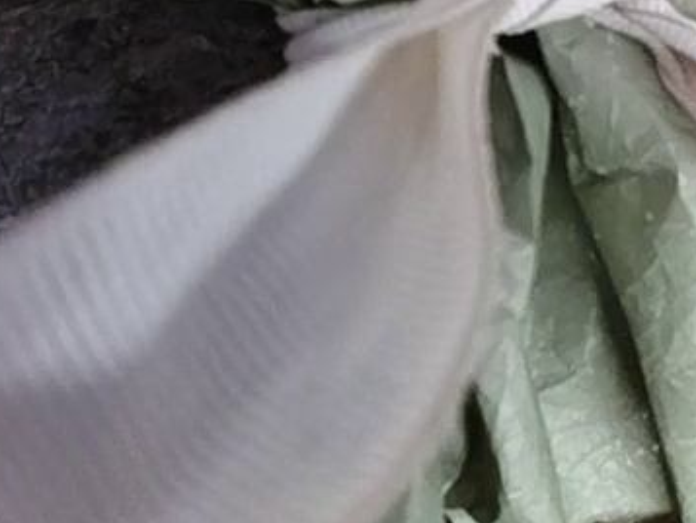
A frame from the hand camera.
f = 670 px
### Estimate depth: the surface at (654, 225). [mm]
62

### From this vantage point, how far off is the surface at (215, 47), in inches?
3.3

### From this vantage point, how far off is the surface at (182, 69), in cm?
8.4

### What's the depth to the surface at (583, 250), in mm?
72

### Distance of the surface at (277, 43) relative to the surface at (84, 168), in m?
0.031

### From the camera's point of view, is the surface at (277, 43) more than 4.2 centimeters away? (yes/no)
Yes.

